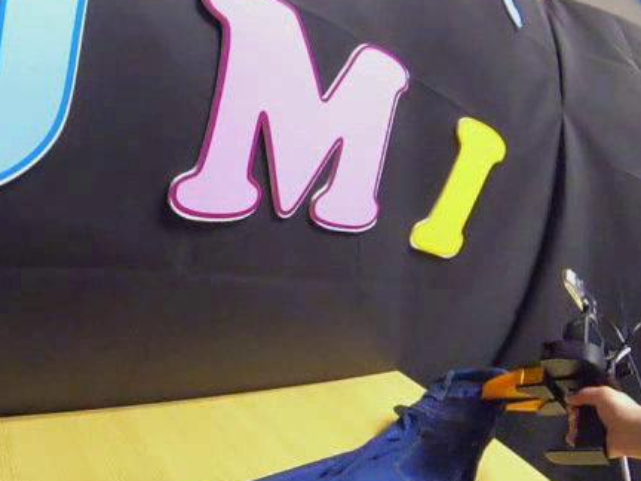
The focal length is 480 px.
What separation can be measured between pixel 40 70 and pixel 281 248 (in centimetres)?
32.9

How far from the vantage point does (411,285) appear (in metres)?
0.76

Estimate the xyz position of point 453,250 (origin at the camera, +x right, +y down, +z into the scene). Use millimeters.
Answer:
(228, 5, 787)

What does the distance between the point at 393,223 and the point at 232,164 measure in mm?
286

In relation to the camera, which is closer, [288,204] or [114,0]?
[114,0]

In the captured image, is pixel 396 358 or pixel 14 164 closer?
pixel 14 164

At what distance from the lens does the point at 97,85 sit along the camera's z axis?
1.111ft

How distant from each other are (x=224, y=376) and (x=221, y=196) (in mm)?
284

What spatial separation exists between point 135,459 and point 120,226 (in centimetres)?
30.7

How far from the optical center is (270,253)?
535 millimetres

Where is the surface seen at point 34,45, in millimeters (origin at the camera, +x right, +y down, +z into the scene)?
(-184, -183, 290)

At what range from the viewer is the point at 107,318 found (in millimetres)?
436

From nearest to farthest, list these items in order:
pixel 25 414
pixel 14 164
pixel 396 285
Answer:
1. pixel 14 164
2. pixel 25 414
3. pixel 396 285

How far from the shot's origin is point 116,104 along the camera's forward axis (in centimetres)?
35.6

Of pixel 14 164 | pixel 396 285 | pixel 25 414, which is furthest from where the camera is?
pixel 396 285

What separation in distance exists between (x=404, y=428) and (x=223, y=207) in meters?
0.44

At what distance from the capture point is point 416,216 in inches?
27.08

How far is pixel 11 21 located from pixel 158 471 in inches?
20.87

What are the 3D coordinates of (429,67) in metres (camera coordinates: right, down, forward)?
(0.177, -0.268, 0.607)

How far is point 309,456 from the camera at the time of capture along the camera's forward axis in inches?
22.62

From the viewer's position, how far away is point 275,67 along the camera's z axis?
0.44 m

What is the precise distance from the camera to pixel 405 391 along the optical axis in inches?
33.52

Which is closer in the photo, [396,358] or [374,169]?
[374,169]
